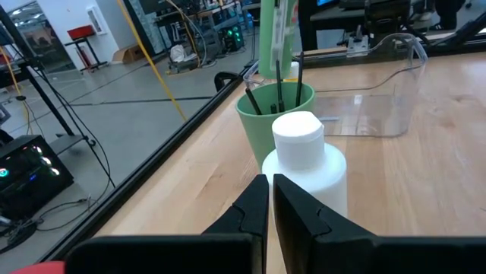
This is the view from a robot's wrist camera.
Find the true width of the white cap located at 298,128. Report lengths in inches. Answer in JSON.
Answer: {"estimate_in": 1.0}
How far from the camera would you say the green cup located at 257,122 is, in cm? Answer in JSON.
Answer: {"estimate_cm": 24.8}
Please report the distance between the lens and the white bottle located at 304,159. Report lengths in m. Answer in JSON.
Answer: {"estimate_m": 0.131}
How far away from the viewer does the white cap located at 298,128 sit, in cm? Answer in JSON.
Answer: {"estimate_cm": 12.9}
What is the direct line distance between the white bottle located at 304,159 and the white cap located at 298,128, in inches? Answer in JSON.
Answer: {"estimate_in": 0.7}
